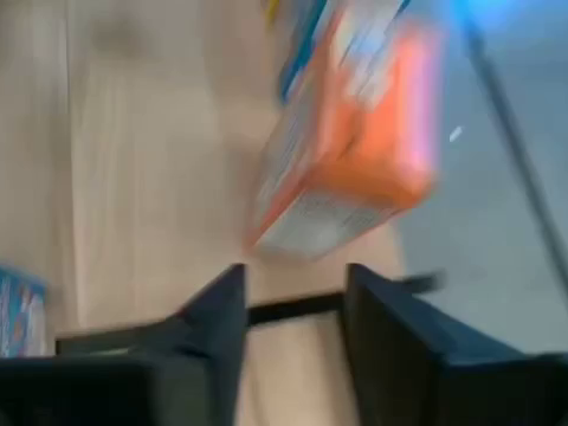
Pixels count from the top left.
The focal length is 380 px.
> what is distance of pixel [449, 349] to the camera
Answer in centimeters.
6.2 centimeters
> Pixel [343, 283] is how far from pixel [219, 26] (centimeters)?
20.0 centimeters
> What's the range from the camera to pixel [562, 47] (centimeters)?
190.5 centimeters
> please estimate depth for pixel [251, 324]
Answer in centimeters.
21.9 centimeters
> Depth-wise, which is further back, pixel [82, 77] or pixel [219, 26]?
pixel [219, 26]
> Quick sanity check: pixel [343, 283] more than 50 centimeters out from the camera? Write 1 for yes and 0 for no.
0
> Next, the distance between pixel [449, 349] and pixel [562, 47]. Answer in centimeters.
241.7 centimeters
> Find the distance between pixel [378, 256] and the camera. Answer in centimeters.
25.0 centimeters
